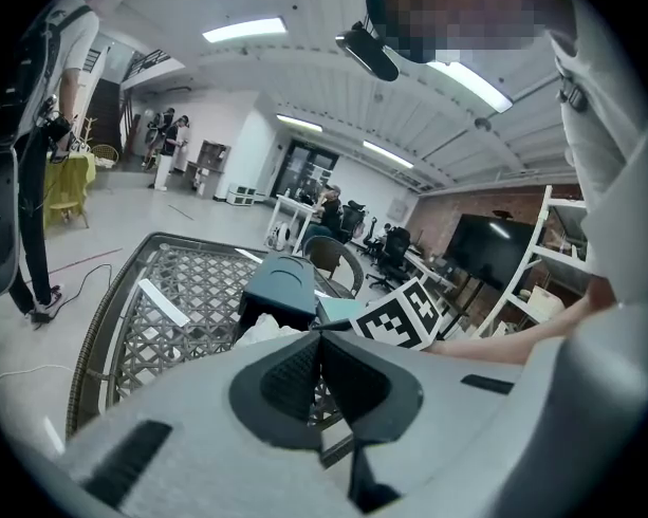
- What's the z-distance of the box at (x=287, y=285) from the camera?
[A] 0.6 metres
[B] 0.4 metres
[C] 0.2 metres
- B
- Who's farther from the camera here, pixel (x=317, y=206) or pixel (x=441, y=164)?
[A] pixel (x=441, y=164)
[B] pixel (x=317, y=206)
- A
- Next, the distance between pixel (x=211, y=181) and pixel (x=376, y=331).
[A] 4.2 metres
[B] 7.3 metres
[C] 12.7 metres
- A
- distance from the box at (x=287, y=285) to pixel (x=206, y=180)?
[A] 2.2 metres
[B] 3.9 metres
- B
- Depth of pixel (x=428, y=236) from the viewer?
[A] 5.2 metres
[B] 3.4 metres
[C] 7.9 metres
[D] 2.3 metres
- B
- Find the real distance, not the image one, between pixel (x=441, y=164) and pixel (x=428, y=236).
[A] 3.7 metres
[B] 1.7 metres
- B
- Estimate the real-world distance between pixel (x=209, y=134) and pixel (x=317, y=206).
[A] 3.5 metres
[B] 6.8 metres
- A
- Compare pixel (x=376, y=331) with pixel (x=209, y=134): which one is closer to the camera?
[A] pixel (x=209, y=134)
[B] pixel (x=376, y=331)
- B
